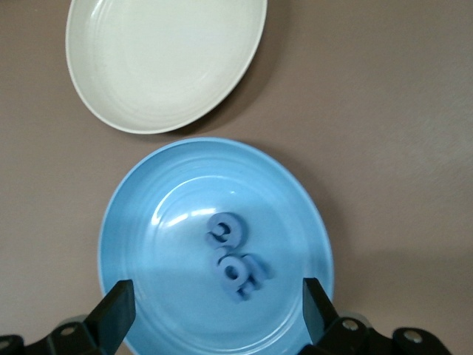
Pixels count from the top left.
wrist camera: gripper needs up or down to point at the blue plate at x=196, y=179? Answer in a sentence. It's up.
What's the z-distance of the blue plate from the camera? Tell me briefly. 246 mm or so.
How far must I translate sideways so my jaws align with the blue plate? Tell me briefly. Roughly 24 mm left.
